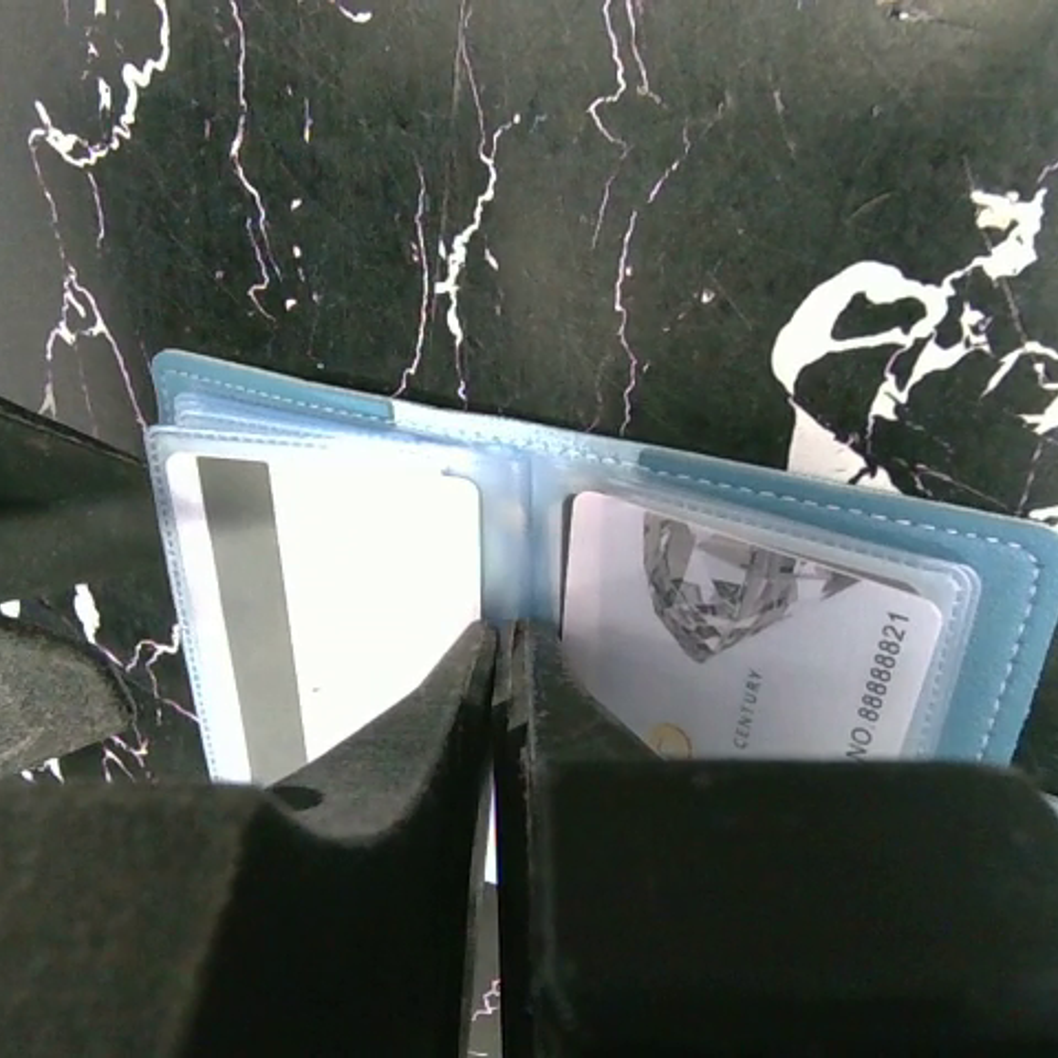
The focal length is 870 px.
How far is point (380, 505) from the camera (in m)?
0.14
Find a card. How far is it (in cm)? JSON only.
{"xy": [726, 644], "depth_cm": 12.5}
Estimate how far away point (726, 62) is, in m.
0.10
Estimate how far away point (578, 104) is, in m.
0.11
